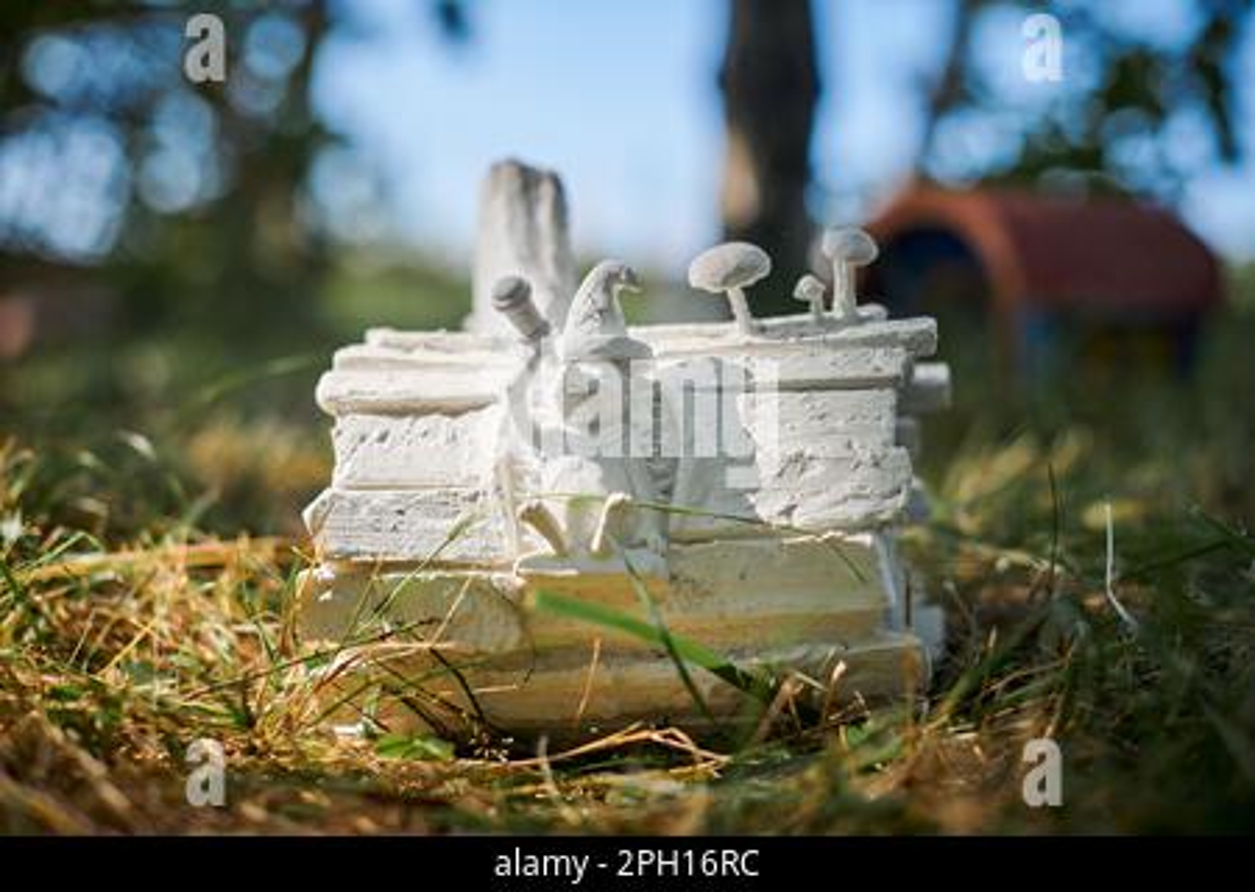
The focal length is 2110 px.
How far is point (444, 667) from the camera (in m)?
0.75
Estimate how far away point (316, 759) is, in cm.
74.3
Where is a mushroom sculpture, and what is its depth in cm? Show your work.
Pixel: (732, 277)
Endpoints: (718, 246), (751, 333)
Span in pixels = √((751 − 718)² + (333 − 246)²) = 93 px
True span ≈ 3.3 cm
Distance = focal length × true span ÷ span in pixels = 2110 × 3.3 ÷ 93 = 74.9 cm
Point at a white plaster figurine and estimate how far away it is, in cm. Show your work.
Pixel: (612, 491)
Endpoints: (310, 508), (907, 475)
Span in pixels = √((907 − 310)² + (508 − 475)²) = 598 px
True span ≈ 21.2 cm
Distance = focal length × true span ÷ span in pixels = 2110 × 21.2 ÷ 598 = 74.8 cm
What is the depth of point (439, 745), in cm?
75.1
